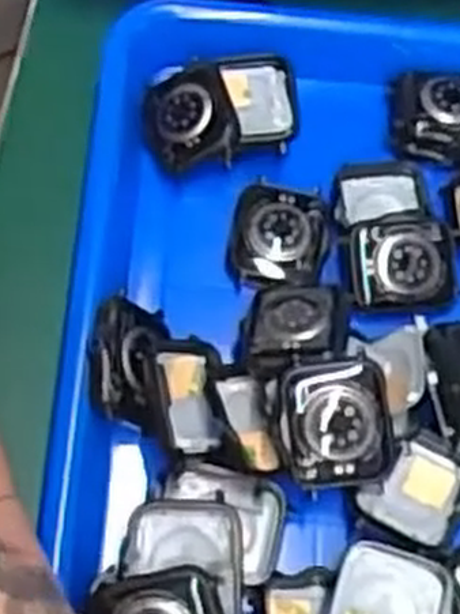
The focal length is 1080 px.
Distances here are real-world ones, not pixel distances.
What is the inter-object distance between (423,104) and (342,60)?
0.042m

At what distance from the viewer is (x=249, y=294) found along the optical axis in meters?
0.425

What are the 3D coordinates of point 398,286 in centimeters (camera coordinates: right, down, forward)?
(6.4, -0.8, 42.0)

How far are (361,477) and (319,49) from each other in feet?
0.618

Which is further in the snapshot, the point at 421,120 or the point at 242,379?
the point at 421,120

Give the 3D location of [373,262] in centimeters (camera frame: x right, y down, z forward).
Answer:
(5.5, -1.8, 42.0)

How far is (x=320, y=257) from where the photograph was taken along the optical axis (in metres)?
0.424

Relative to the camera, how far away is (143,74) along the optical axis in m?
0.452

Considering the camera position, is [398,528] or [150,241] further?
[150,241]

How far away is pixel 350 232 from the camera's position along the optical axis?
42.3 cm

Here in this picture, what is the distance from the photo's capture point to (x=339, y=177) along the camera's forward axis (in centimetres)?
44.4

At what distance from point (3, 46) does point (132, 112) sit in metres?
0.979

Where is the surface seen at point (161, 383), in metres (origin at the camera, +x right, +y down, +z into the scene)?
(-0.024, 0.027, 0.382)

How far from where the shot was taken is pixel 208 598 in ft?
1.139

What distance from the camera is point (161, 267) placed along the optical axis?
0.470m

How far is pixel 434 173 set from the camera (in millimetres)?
450

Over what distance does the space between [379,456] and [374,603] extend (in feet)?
0.155

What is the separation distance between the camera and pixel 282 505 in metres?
0.388

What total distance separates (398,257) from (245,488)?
106mm

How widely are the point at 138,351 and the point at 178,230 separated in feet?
0.307
